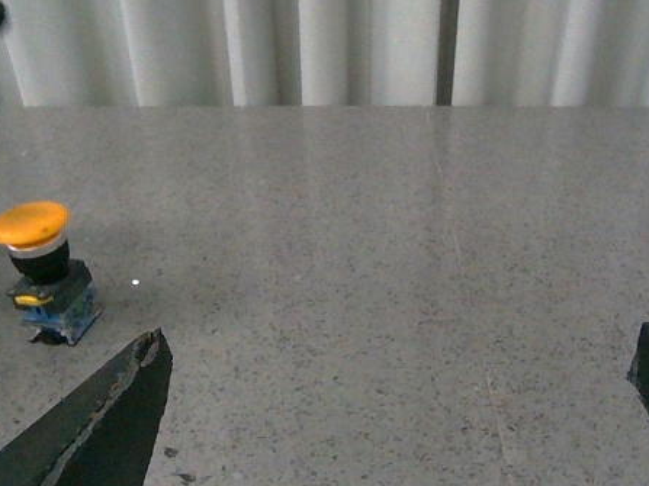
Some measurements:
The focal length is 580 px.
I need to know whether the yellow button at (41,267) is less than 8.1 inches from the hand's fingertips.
no
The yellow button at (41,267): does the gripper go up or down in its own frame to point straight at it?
down
